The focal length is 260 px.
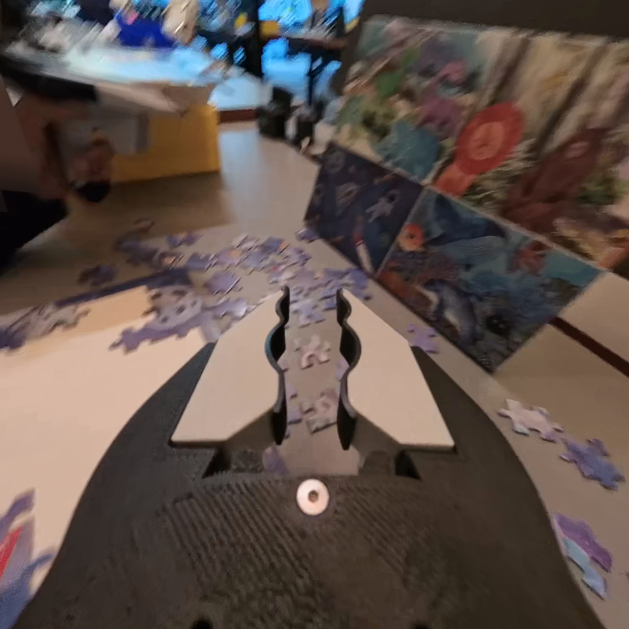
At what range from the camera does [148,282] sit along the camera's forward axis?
0.290 m

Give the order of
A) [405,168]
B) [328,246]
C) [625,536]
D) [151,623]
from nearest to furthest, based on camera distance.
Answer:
[151,623] < [625,536] < [405,168] < [328,246]

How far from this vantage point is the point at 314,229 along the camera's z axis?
374mm

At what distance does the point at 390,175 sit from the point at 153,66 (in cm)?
122.5

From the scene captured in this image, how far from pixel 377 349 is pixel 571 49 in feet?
0.826

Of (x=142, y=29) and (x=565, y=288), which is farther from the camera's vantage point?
(x=142, y=29)

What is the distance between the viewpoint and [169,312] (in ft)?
0.866

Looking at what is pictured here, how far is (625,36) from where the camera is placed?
0.572ft

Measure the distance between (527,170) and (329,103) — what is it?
0.642 m

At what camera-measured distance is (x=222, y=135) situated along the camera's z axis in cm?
62.7

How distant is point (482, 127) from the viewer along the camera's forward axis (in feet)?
0.708

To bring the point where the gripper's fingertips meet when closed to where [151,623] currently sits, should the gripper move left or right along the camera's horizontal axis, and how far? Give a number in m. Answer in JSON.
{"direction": "left", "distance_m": 0.023}

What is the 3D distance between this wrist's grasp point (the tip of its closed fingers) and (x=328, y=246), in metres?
0.220

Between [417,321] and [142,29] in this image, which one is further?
[142,29]

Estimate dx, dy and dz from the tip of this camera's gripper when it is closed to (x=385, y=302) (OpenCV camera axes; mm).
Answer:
(79, 1, 142)

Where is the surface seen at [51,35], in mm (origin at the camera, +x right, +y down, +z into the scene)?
(-1220, -1294, 1224)

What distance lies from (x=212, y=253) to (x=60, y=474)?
245 mm

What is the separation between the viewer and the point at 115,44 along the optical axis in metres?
1.343

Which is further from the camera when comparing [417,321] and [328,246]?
[328,246]

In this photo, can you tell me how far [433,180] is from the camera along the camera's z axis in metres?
0.250

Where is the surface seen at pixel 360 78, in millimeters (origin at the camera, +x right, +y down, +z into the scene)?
(50, -256, 286)

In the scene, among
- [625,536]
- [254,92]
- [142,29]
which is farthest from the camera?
[142,29]

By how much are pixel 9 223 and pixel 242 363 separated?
35.5 centimetres

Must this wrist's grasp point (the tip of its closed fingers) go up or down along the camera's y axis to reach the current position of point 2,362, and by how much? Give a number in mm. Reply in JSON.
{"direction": "down", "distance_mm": 54}

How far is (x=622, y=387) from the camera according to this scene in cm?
24.1

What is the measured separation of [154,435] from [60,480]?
7.02 inches

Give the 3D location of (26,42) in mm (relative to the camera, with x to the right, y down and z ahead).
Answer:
(-1221, -1153, 1119)
